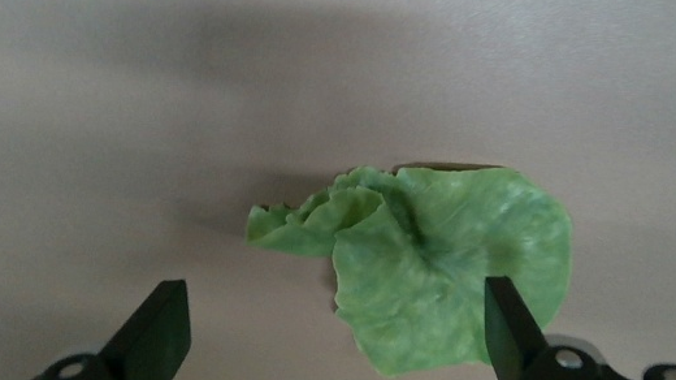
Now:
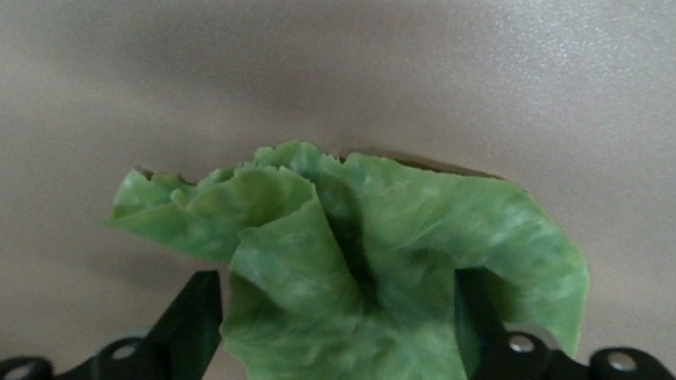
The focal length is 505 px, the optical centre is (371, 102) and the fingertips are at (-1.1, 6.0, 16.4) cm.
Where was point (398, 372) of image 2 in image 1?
[456, 308]
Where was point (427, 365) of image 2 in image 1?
[473, 299]
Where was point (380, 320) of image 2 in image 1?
[438, 274]
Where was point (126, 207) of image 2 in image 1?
[255, 231]
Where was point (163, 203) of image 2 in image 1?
[281, 225]
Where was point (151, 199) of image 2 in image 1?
[271, 224]
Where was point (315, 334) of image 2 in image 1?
[397, 292]
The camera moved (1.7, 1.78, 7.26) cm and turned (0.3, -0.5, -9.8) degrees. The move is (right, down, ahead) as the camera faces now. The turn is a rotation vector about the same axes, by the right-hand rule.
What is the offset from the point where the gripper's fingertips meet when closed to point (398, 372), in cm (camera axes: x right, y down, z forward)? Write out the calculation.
Same point in image 1: (456, 308)
Lens distortion: small
Without the rotation = (456, 308) rotated by (-0.3, 0.5, 9.8) degrees = (424, 323)
Disparity in y = 323 - 372 = -49 px
Pixels from centre = 323 - 102 = 221 px
Depth = (focal length * move down - pixels from centre * move ahead) / disparity = (505 * 1.78 - 221 * 7.26) / (-49) = (898.9 - 1604.46) / (-49) = -705.56 / (-49) = 14.4 cm
Right of the camera = (x - centre x) * depth / focal length = (398 - 371) * 14.4 / 505 = 0.8 cm
Down from the camera = (y - centre y) * depth / focal length = (372 - 102) * 14.4 / 505 = 7.7 cm
From the fingertips = (right, down, depth) - fingertips = (0.8, 7.7, 14.4) - (-1.1, 6.0, 16.4) = (1.9, 1.7, -2.0) cm
If I closed now, would that point be between the fingertips? maybe
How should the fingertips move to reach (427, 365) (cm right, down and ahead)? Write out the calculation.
Same point in image 1: (473, 299)
Lens distortion: small
Without the rotation = (473, 299) rotated by (-0.3, 0.5, 9.8) degrees = (442, 317)
Disparity in y = 317 - 365 = -48 px
Pixels from centre = 317 - 102 = 215 px
Depth = (focal length * move down - pixels from centre * move ahead) / disparity = (505 * 1.78 - 215 * 7.26) / (-48) = (898.9 - 1560.9) / (-48) = -662 / (-48) = 13.8 cm
Right of the camera = (x - centre x) * depth / focal length = (427 - 371) * 13.8 / 505 = 1.5 cm
Down from the camera = (y - centre y) * depth / focal length = (365 - 102) * 13.8 / 505 = 7.2 cm
From the fingertips = (right, down, depth) - fingertips = (1.5, 7.2, 13.8) - (-1.1, 6.0, 16.4) = (2.6, 1.2, -2.6) cm
If I closed now, would that point be between the fingertips? maybe
